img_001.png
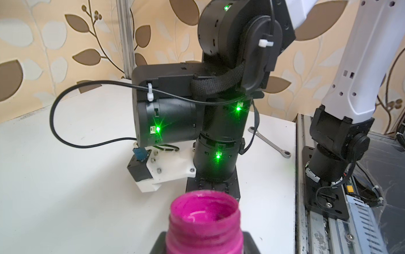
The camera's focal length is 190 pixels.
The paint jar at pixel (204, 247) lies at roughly 6 centimeters from the camera.
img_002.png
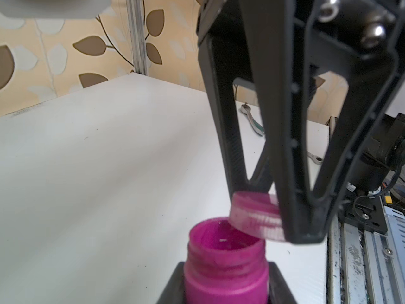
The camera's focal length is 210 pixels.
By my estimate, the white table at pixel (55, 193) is 35 centimeters from the camera.
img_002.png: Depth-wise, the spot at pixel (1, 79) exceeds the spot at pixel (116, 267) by 27 centimeters.
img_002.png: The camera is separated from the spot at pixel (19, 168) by 39 centimeters.
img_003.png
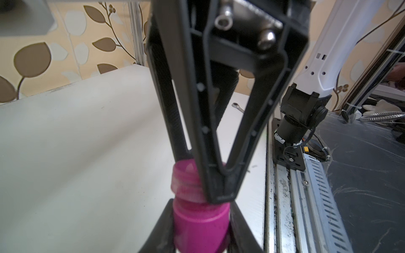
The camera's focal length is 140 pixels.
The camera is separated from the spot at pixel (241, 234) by 6 centimeters.
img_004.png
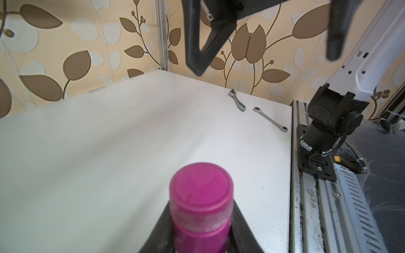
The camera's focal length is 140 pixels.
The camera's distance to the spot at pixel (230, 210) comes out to 7 centimeters.
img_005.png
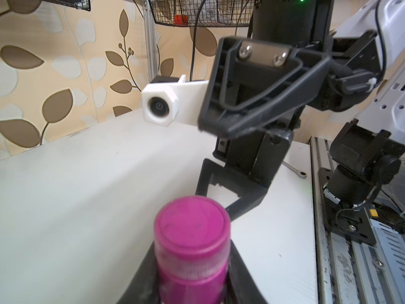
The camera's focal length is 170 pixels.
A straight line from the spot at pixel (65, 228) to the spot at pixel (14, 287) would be 8 centimeters long.
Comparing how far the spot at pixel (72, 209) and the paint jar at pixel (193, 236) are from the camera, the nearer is the paint jar at pixel (193, 236).
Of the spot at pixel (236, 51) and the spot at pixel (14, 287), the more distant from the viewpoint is the spot at pixel (14, 287).
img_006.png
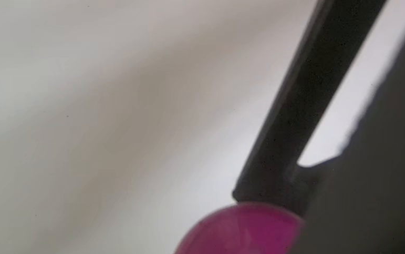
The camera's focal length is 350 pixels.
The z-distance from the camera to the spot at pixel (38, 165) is 24 centimeters.
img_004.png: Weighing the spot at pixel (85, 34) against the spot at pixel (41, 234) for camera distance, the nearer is the spot at pixel (41, 234).
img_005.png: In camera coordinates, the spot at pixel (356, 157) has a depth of 31 centimeters.
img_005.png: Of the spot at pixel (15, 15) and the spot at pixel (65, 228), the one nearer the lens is the spot at pixel (65, 228).
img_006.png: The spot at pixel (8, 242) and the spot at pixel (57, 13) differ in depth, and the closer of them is the spot at pixel (8, 242).
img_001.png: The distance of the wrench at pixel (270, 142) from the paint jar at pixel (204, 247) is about 47 centimeters.
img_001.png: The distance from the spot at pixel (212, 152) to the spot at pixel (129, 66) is 76 centimeters.
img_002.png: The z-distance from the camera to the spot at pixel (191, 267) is 7 centimeters.
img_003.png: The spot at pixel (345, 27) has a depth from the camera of 22 centimeters.
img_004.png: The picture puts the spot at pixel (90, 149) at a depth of 32 centimeters.
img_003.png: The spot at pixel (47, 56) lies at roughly 46 centimeters from the camera.
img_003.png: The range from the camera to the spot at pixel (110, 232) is 20 centimeters.
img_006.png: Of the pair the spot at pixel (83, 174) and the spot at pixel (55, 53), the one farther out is the spot at pixel (55, 53).
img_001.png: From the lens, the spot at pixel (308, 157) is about 45 centimeters away.
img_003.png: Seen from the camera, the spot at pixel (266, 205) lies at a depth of 27 centimeters.
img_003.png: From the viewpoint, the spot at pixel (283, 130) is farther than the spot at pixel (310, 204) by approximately 11 centimeters.
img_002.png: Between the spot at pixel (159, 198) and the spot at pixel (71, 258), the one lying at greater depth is the spot at pixel (159, 198).
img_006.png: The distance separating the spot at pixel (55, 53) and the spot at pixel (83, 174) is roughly 10 centimeters.
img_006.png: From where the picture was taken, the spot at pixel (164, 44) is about 31 centimeters away.
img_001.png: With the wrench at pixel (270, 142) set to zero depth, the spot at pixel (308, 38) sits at 8 centimeters.
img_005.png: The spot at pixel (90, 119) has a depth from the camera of 61 centimeters.
